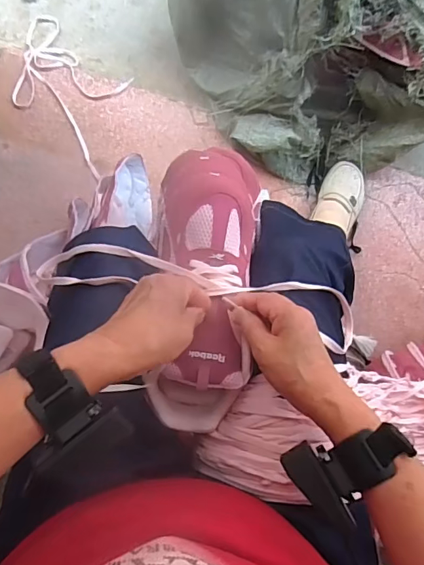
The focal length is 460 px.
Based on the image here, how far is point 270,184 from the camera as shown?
96.3 cm

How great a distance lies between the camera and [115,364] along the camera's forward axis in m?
0.317

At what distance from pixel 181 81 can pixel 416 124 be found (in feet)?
1.653

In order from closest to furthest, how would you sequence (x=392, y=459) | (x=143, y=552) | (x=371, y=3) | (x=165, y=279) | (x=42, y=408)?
(x=143, y=552)
(x=42, y=408)
(x=392, y=459)
(x=165, y=279)
(x=371, y=3)

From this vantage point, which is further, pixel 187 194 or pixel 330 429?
pixel 187 194

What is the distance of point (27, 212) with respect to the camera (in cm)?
94.5

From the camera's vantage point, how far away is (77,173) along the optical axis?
955 millimetres

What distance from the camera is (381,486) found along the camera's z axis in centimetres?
32.6

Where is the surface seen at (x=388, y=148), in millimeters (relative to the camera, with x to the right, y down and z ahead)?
(341, -259, 906)

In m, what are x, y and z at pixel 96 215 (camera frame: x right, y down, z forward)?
(-0.187, -0.107, 0.748)

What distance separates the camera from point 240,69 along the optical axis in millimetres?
960

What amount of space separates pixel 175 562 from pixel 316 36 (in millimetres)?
840

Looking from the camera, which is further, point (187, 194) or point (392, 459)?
point (187, 194)

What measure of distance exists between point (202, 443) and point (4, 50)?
0.975 meters

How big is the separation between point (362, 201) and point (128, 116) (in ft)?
1.690

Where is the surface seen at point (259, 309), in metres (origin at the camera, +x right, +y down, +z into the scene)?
(0.041, 0.023, 0.404)

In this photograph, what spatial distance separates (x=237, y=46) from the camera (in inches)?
36.43

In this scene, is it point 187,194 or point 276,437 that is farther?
point 187,194

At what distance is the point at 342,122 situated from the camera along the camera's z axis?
95.4 cm

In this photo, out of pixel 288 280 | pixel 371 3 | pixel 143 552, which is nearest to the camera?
pixel 143 552

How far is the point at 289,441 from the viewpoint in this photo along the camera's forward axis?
414mm

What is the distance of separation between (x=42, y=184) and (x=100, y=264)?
55.6cm

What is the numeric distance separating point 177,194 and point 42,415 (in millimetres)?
274
